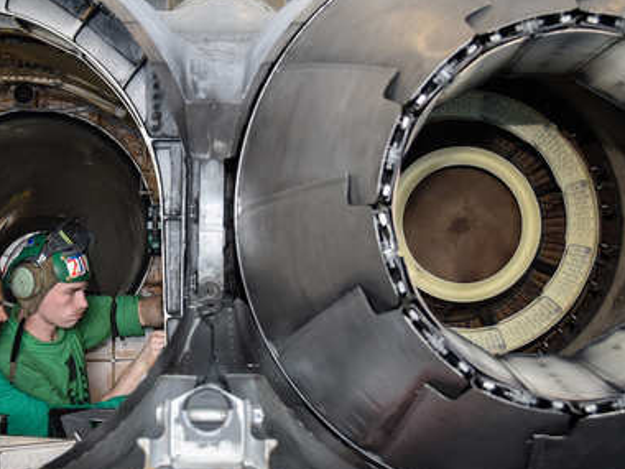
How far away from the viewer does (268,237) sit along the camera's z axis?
1.95 meters

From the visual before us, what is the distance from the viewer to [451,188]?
7.73ft

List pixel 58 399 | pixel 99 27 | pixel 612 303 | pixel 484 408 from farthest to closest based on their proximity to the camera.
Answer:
pixel 58 399
pixel 99 27
pixel 612 303
pixel 484 408

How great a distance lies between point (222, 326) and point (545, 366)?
63 centimetres

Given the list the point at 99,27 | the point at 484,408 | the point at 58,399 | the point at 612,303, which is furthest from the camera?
the point at 58,399

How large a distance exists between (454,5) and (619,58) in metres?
0.33

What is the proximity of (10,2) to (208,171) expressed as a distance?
3.34ft

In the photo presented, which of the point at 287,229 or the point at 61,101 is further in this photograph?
the point at 61,101

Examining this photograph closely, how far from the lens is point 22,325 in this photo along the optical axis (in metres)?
4.05

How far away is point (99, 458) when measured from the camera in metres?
2.15

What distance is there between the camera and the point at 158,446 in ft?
6.02

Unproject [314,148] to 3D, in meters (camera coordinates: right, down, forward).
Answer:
(0.00, -0.16, 1.89)

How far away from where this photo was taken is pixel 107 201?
17.3 ft

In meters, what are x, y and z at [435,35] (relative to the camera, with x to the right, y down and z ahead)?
(0.22, -0.36, 1.87)

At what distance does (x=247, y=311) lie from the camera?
6.88 feet

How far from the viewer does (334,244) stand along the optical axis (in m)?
1.85

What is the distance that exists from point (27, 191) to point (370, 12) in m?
3.65

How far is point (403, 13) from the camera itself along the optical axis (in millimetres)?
1946

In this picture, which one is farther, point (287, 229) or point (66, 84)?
point (66, 84)

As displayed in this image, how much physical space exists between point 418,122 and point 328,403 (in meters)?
0.56

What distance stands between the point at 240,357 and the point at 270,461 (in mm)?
263

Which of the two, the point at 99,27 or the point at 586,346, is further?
the point at 99,27

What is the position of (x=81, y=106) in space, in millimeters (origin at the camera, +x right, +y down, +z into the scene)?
(-1022, -568, 4471)
